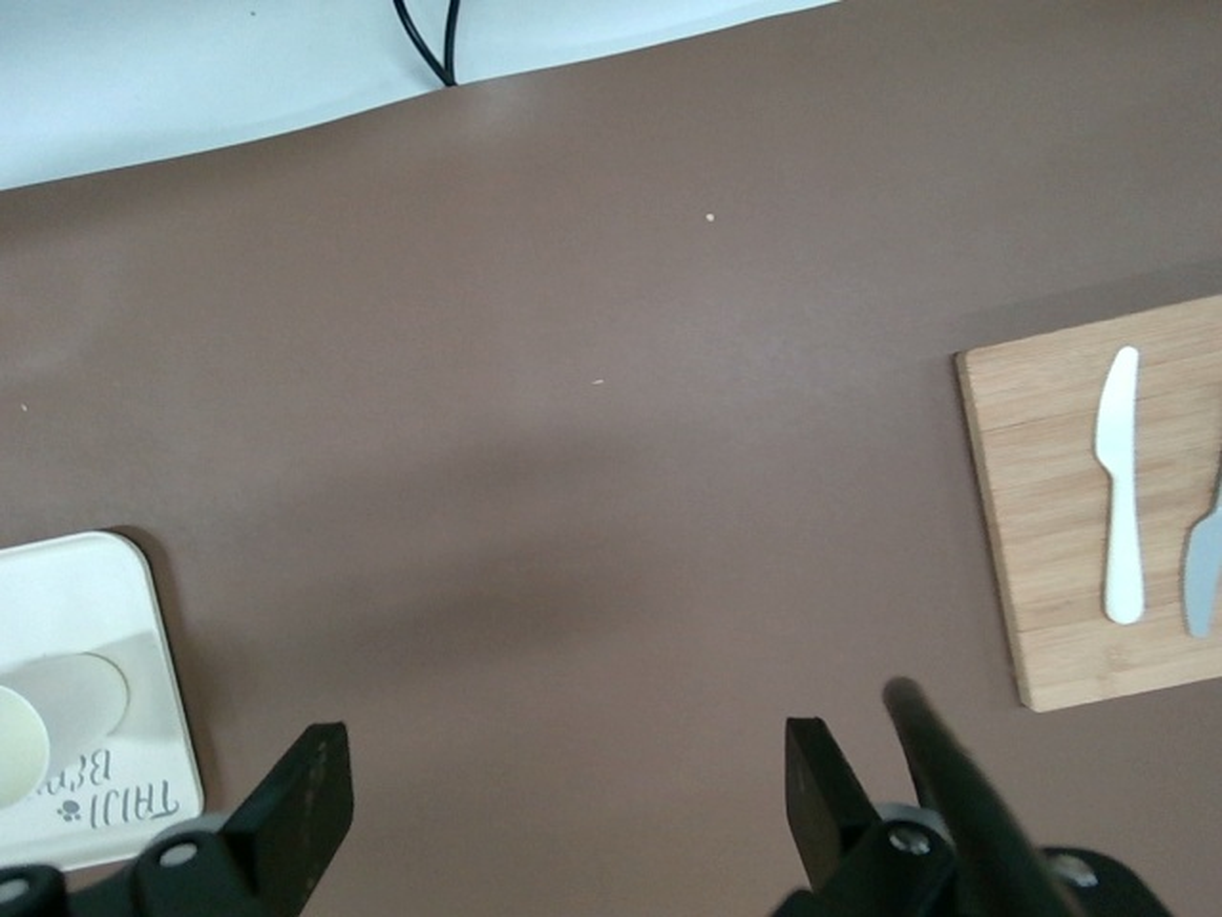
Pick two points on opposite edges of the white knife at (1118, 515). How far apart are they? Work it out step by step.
Physical size ≈ 16.8 cm
Opposite edges: (1116, 356), (1120, 623)
Size in pixels = √((1120 - 1116)² + (623 - 356)²) = 267 px
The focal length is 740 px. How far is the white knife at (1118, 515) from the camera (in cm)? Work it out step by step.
Distance = focal length × physical size / size in pixels = 740 × 16.8 / 267 = 46.6 cm
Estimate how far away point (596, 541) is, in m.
0.485
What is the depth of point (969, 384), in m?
0.463
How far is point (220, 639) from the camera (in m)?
0.495
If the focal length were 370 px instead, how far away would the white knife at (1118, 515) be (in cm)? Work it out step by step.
Distance = focal length × physical size / size in pixels = 370 × 16.8 / 267 = 23.3 cm
